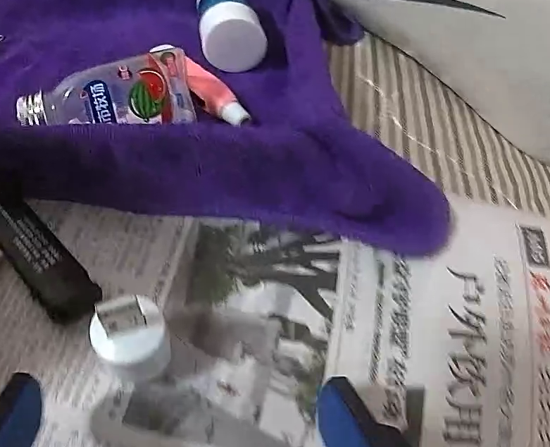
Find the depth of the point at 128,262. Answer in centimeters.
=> about 15.9 centimeters
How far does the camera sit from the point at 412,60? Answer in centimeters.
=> about 28.2 centimeters
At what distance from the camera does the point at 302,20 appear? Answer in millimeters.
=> about 233 millimeters
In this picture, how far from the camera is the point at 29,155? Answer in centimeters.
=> about 15.5 centimeters
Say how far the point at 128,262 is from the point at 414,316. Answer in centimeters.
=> about 11.0 centimeters
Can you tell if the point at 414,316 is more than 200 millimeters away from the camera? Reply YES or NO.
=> NO
